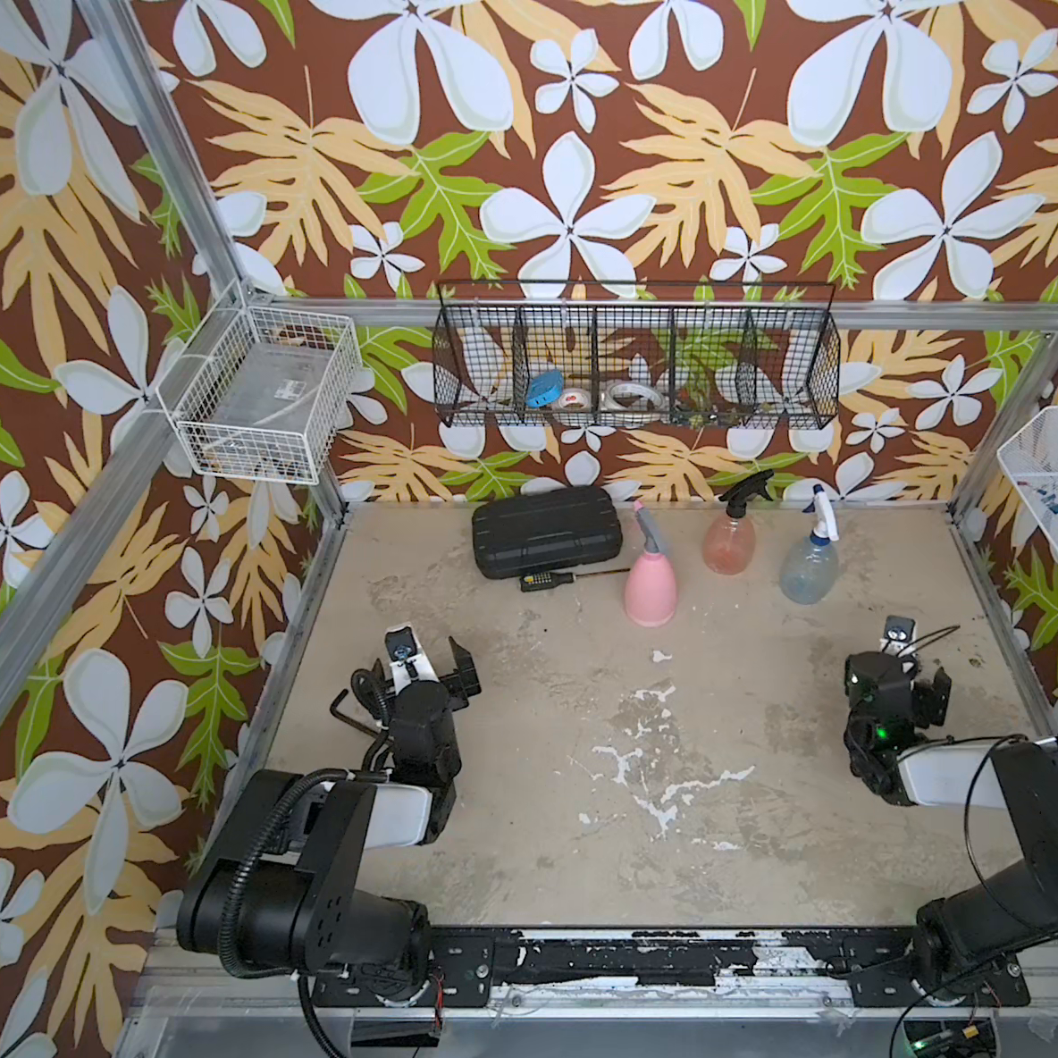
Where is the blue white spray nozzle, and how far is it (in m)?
(823, 509), 0.989 m
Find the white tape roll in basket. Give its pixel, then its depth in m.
(626, 395), 1.002 m
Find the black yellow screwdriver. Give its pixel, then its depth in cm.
(529, 581), 109.2 cm
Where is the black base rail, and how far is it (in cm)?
(432, 972), 75.0 cm
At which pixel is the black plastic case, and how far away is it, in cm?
(540, 531), 111.8 cm
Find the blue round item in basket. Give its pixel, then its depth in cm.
(543, 389), 96.8 cm
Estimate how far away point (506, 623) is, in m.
1.07
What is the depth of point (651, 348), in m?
0.98
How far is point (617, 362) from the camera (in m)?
1.00
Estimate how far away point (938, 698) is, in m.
0.84
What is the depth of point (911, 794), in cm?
67.9
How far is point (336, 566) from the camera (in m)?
1.14
